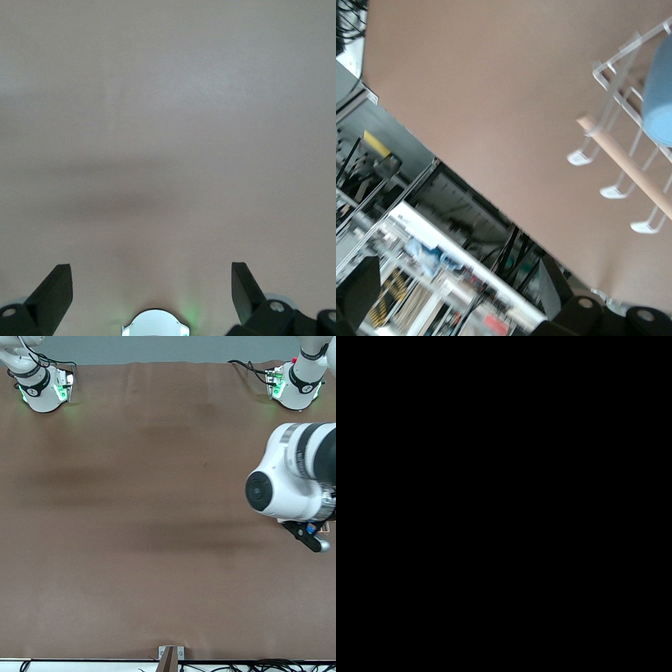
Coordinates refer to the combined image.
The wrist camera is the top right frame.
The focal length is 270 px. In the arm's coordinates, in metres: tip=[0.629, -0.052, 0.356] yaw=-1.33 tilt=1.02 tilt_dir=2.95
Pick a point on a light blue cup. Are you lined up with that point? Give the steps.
Light blue cup: pixel (670, 91)
Going straight down, the gripper lands at: (626, 18)
Offset right in the picture ≈ 0.070 m
Offset up in the picture ≈ 0.020 m, ignoring height (the point only appears below the landing spot because of the viewpoint)
Picture right, in the arm's axes = (cos(yaw), sin(yaw)) = (cos(-1.33), sin(-1.33)) = (0.238, -0.971)
Picture up, in the arm's axes = (-sin(yaw), cos(yaw)) = (0.971, 0.238)
Move = offset right * picture right + offset up * picture up = 0.070 * (0.238, -0.971) + 0.020 * (0.971, 0.238) = (0.036, -0.063) m
New position = tip + move = (0.629, -0.052) + (0.036, -0.063) = (0.665, -0.115) m
Distance to move = sqrt(0.036^2 + (-0.063)^2) = 0.073 m
Lined up (within 0.02 m)? 0.073 >= 0.02, so no
